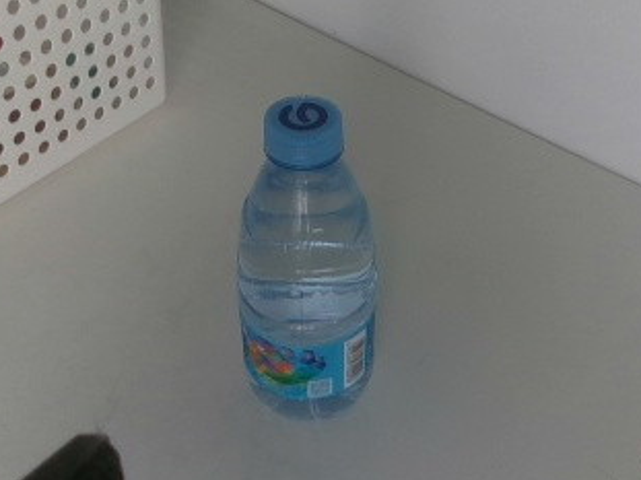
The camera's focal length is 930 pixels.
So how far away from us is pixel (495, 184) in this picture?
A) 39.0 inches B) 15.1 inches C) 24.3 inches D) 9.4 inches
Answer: C
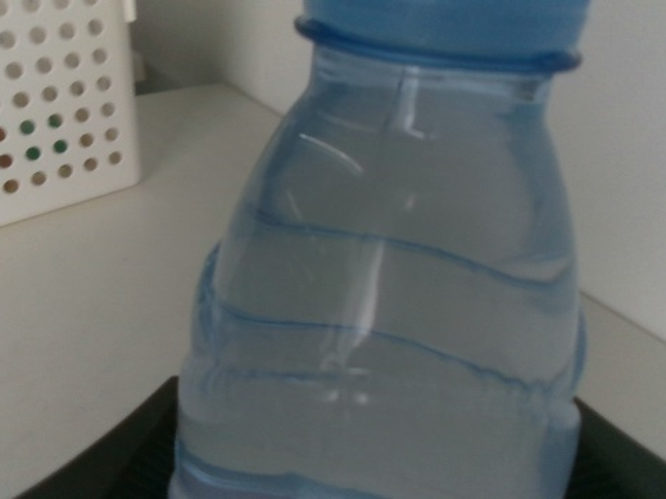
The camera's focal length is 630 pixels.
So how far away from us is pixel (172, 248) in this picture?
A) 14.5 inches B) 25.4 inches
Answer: A
